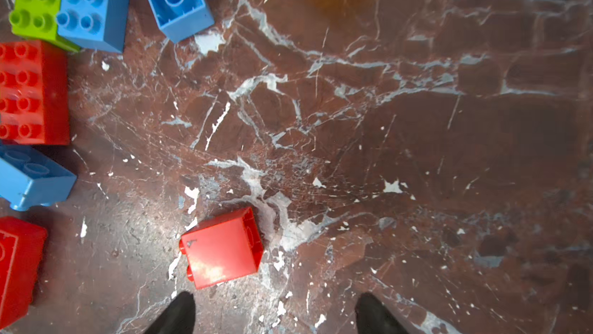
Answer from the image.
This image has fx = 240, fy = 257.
The blue lego near x=23, y=178 would vanish from the frame earliest under a pan in which direction, right or left?
Right.
To approach the blue lego near x=23, y=178 from its side facing away from the gripper, should you come in from the left or right, in the camera's view?
Left.
After turning the picture upside down, would the red lego near x=9, y=240 end up nearer the top edge than the blue lego near x=23, y=178?
Yes.
Is the claim 'the red lego near x=9, y=240 is not on the left side of the photo' correct?
No.
